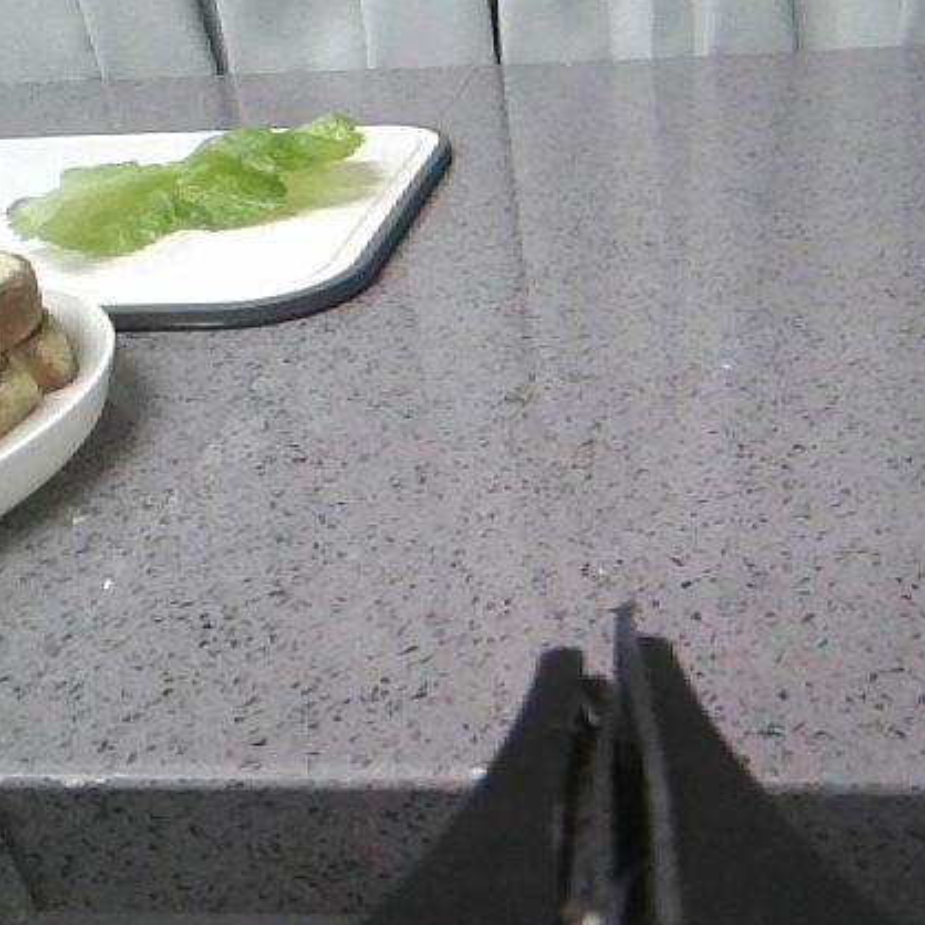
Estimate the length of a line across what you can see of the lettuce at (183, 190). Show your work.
True size ≈ 14.3 cm
Opposite edges: (16, 231), (355, 149)
Apparent size = √((355 − 16)² + (231 − 149)²) = 349 px
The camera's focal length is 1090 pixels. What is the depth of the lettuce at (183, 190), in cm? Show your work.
Distance = focal length × true size ÷ apparent size = 1090 × 14.3 ÷ 349 = 44.7 cm
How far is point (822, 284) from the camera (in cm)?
38.8
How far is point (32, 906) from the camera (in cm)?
21.6
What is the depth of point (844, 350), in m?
0.342
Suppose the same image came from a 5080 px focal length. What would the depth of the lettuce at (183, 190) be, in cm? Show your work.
Distance = focal length × true size ÷ apparent size = 5080 × 14.3 ÷ 349 = 208.1 cm
